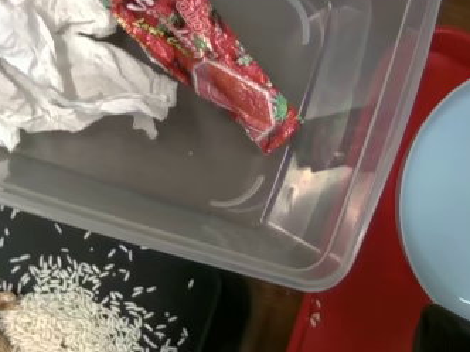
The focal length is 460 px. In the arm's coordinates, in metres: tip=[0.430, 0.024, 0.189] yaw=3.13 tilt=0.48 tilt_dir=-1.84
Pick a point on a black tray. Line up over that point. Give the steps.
Black tray: at (208, 321)
Spot straight below the gripper: (162, 250)
Error right in the picture ~ 0.037 m
Error up in the picture ~ -0.065 m
Picture right, in the arm's axes = (cos(yaw), sin(yaw)) = (cos(3.13), sin(3.13)) = (-1.000, 0.012)
Picture up, in the arm's axes = (-sin(yaw), cos(yaw)) = (-0.012, -1.000)
Move = error right * picture right + error up * picture up = 0.037 * (-1.000, 0.012) + (-0.065) * (-0.012, -1.000) = (-0.036, 0.065) m
New position = tip + move = (0.430, 0.024) + (-0.036, 0.065) = (0.394, 0.089) m
Distance to move = sqrt((-0.036)**2 + 0.065**2) = 0.074 m
Lined up before the move (within 0.02 m)? 0.074 >= 0.02, so no
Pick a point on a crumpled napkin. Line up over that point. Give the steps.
Crumpled napkin: at (46, 31)
Spot straight below the gripper: (162, 250)
Error right in the picture ~ -0.058 m
Error up in the picture ~ 0.104 m
Picture right, in the arm's axes = (cos(yaw), sin(yaw)) = (cos(3.13), sin(3.13)) = (-1.000, 0.012)
Picture up, in the arm's axes = (-sin(yaw), cos(yaw)) = (-0.012, -1.000)
Move = error right * picture right + error up * picture up = -0.058 * (-1.000, 0.012) + 0.104 * (-0.012, -1.000) = (0.057, -0.105) m
New position = tip + move = (0.430, 0.024) + (0.057, -0.105) = (0.487, -0.081) m
Distance to move = sqrt(0.057**2 + (-0.105)**2) = 0.119 m
Lined up before the move (within 0.02 m)? 0.119 >= 0.02, so no
